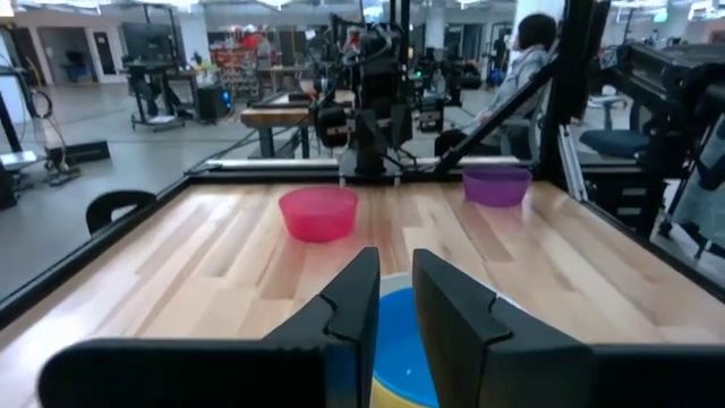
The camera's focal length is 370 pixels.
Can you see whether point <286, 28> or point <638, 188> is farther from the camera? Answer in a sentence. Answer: It would be point <286, 28>.
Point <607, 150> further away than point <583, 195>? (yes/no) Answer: yes
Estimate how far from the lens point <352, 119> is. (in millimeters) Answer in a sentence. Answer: That's 562 millimeters.
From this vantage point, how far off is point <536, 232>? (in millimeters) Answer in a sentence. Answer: The camera is 558 millimeters from point <536, 232>.
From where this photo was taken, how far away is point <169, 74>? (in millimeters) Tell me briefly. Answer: Close to 4371 millimeters.
